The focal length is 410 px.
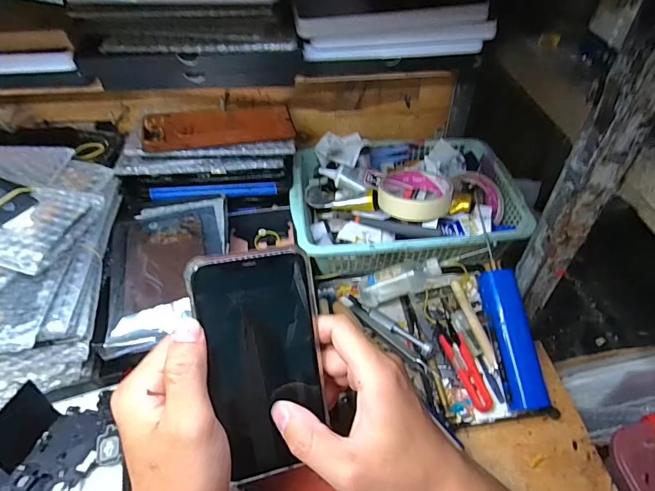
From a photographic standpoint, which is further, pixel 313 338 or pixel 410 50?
pixel 410 50

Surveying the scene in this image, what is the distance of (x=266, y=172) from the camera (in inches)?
19.04

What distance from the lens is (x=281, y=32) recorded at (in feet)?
1.220

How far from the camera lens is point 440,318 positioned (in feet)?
1.447

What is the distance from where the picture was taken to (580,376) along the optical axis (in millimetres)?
477

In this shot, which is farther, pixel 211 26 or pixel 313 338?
pixel 211 26

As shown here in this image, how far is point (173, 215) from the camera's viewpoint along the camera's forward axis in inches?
18.08

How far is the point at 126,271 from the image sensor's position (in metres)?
0.404

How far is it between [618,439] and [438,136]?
0.402m

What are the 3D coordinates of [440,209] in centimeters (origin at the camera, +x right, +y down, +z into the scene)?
(12.5, -3.9, 44.5)

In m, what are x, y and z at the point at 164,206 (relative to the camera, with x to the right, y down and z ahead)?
(-0.178, -0.043, 0.472)

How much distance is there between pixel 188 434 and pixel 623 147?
1.066ft

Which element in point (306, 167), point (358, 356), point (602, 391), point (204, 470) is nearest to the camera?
point (204, 470)

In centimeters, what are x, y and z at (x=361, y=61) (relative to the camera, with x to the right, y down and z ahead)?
(3.5, -18.2, 40.5)

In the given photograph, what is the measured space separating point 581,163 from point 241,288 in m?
0.258

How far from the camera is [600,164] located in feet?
0.903

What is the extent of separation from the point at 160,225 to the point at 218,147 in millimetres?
101

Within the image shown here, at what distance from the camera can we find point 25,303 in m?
0.326

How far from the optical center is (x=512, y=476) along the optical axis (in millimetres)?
341

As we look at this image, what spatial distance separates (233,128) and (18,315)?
26.4cm

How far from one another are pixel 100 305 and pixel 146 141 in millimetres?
173

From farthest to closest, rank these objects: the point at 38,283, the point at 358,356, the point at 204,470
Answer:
the point at 38,283
the point at 358,356
the point at 204,470

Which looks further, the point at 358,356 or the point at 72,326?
the point at 72,326
